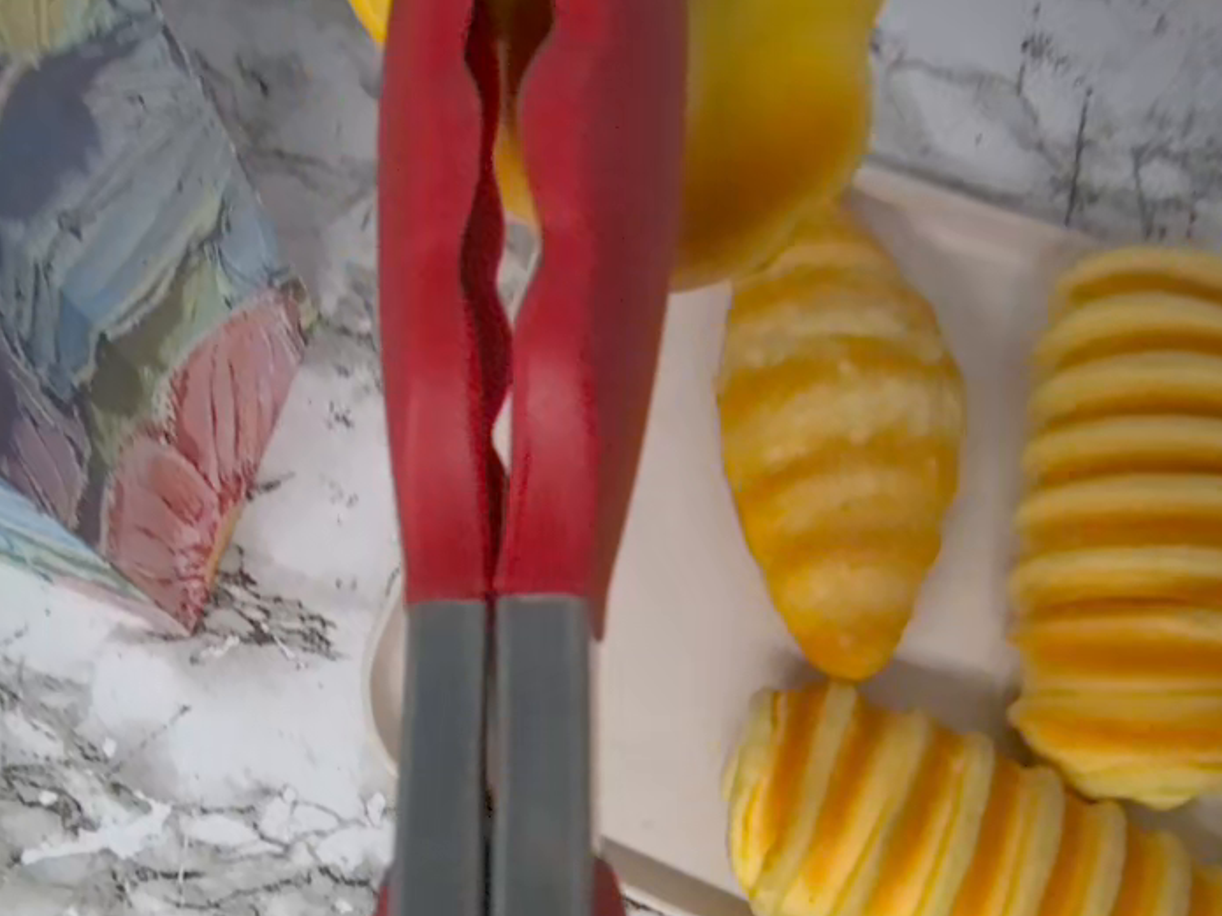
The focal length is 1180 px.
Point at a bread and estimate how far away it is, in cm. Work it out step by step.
Pixel: (836, 387)
Opposite edges: (723, 441), (959, 441)
Size in the image = 959 − 723 = 236 px
Real size ≈ 6.3 cm
Distance from the camera = focal length × real size / size in the image = 1180 × 6.3 / 236 = 31.5 cm
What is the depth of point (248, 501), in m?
0.378
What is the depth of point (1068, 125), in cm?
37.9
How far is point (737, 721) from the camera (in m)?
0.347
